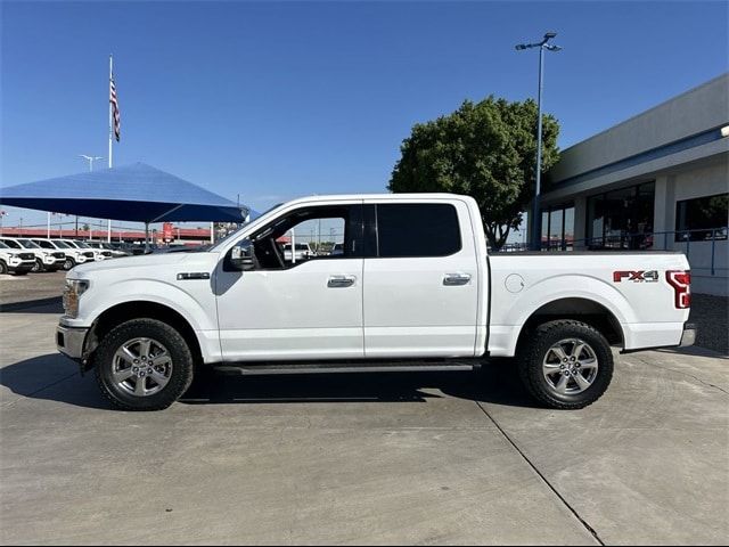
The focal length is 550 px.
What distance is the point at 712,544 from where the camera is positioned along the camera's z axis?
3.02 metres

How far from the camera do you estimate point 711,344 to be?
868 cm

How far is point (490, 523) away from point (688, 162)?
51.5ft

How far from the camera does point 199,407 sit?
17.8 feet

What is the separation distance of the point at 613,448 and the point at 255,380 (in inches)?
152

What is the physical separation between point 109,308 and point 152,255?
622 mm

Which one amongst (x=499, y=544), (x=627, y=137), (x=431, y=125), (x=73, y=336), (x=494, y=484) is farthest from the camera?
(x=431, y=125)

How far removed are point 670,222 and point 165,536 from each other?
18624 millimetres

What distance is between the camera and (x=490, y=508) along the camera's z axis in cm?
341

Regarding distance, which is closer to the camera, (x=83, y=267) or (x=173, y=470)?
(x=173, y=470)

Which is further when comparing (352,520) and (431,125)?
(431,125)

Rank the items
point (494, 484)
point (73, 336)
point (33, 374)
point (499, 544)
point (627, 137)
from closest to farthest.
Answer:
point (499, 544) < point (494, 484) < point (73, 336) < point (33, 374) < point (627, 137)

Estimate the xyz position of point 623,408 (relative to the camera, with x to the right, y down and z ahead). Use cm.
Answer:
(253, 132, 536)

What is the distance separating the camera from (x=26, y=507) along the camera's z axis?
11.3ft

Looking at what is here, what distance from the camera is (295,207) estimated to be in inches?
212

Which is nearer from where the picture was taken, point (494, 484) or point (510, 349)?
point (494, 484)

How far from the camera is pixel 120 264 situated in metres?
5.20

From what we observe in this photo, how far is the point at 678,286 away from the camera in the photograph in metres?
5.25

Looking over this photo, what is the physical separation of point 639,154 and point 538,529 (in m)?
18.1

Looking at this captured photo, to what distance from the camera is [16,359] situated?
757 centimetres

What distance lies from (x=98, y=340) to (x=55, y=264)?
93.8 ft

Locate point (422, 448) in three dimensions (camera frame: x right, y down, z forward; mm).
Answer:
(456, 1386, 4363)

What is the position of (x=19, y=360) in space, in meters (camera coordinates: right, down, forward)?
(-4.70, 1.19, 7.50)
